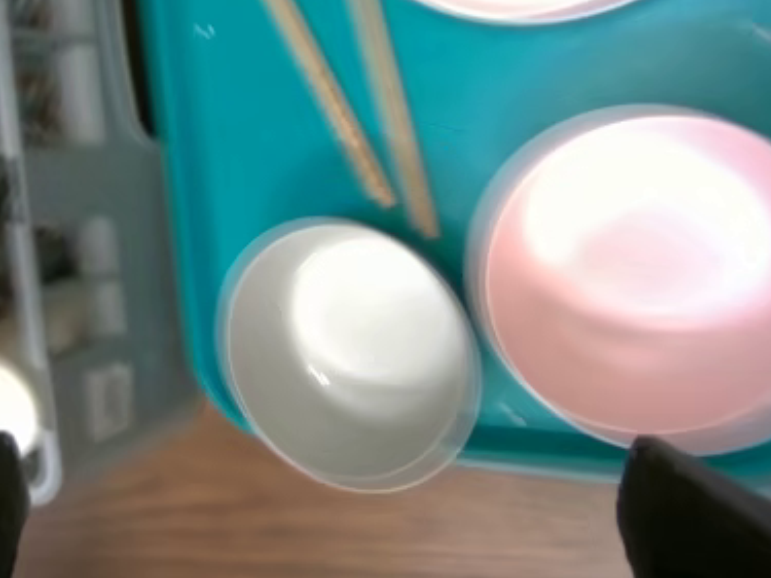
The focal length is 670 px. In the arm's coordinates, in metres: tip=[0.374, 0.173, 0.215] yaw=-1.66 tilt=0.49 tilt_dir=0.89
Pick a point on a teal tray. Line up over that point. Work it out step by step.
Teal tray: at (751, 44)
Where the gripper would land: (515, 246)
Gap right in the image ≈ 0.077 m
Gap up in the image ≈ 0.077 m
Image right, in the arm's axes = (cos(yaw), sin(yaw)) = (cos(-1.66), sin(-1.66)) = (-0.089, -0.996)
Image up, in the arm's axes = (-sin(yaw), cos(yaw)) = (0.996, -0.089)
Move = gap right × image right + gap up × image up = 0.077 × (-0.089, -0.996) + 0.077 × (0.996, -0.089) = (0.070, -0.084) m
Target = tip + move = (0.374, 0.173) + (0.070, -0.084) = (0.444, 0.089) m
Distance to move = √(0.070² + (-0.084)²) = 0.109 m
Lined up to begin with (within 0.02 m)? 0.109 ≥ 0.02, so no
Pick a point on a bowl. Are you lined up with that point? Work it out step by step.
Bowl: at (346, 338)
Where the gripper would land: (515, 246)
Gap right in the image ≈ -0.087 m
Gap up in the image ≈ -0.062 m
Image right, in the arm's axes = (cos(yaw), sin(yaw)) = (cos(-1.66), sin(-1.66)) = (-0.089, -0.996)
Image up, in the arm's axes = (-sin(yaw), cos(yaw)) = (0.996, -0.089)
Move = gap right × image right + gap up × image up = -0.087 × (-0.089, -0.996) + (-0.062) × (0.996, -0.089) = (-0.054, 0.092) m
Target = tip + move = (0.374, 0.173) + (-0.054, 0.092) = (0.320, 0.265) m
Distance to move = √((-0.054)² + 0.092²) = 0.107 m
Lined up (within 0.02 m)? 0.107 ≥ 0.02, so no
